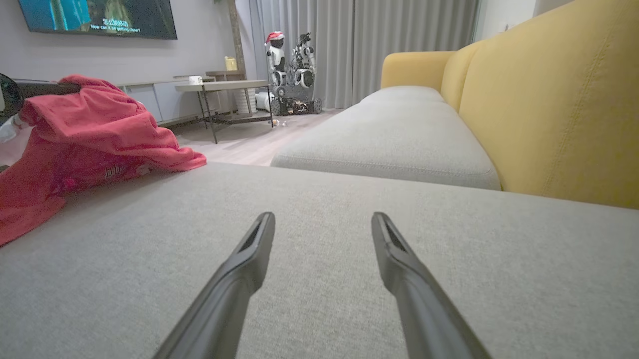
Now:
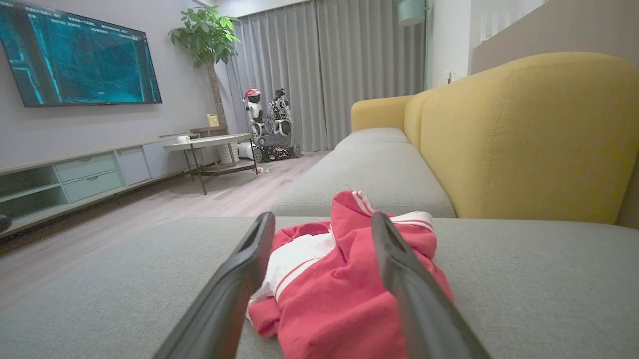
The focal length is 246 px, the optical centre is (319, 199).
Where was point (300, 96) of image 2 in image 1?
[328, 45]
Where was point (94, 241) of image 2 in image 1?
hidden
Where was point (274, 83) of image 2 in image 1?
[300, 26]
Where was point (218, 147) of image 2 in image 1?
[235, 95]
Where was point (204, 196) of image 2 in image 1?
[215, 145]
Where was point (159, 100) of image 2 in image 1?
[174, 36]
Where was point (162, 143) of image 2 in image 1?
[175, 84]
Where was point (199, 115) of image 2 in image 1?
[217, 57]
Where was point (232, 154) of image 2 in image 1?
[249, 104]
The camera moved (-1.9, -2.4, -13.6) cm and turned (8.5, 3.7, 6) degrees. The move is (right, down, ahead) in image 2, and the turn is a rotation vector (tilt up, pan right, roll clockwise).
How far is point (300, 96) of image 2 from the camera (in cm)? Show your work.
In image 1: (328, 45)
Lens distortion: small
With the camera's turn undone = (328, 45) rotated by (-8.5, -3.7, -6) degrees = (299, 92)
Parallax in y = 92 - 96 = -4 px, too small to triangulate
Depth ~ 376.2 cm
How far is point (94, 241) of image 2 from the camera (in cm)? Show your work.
In image 1: hidden, so can't triangulate
Depth ~ 145.3 cm
